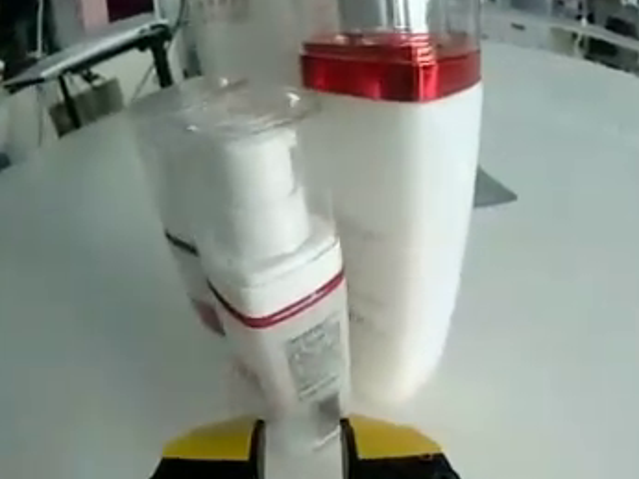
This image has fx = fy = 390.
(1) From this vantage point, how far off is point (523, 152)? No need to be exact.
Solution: approx. 0.32 metres
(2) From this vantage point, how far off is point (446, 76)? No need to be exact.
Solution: approx. 0.07 metres
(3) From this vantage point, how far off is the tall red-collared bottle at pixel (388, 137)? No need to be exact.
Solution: approx. 0.08 metres
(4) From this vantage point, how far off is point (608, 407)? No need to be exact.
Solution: approx. 0.12 metres
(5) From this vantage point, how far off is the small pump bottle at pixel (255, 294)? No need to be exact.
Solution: approx. 0.08 metres
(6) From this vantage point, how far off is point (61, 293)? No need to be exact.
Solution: approx. 0.22 metres
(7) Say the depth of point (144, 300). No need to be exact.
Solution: approx. 0.21 metres
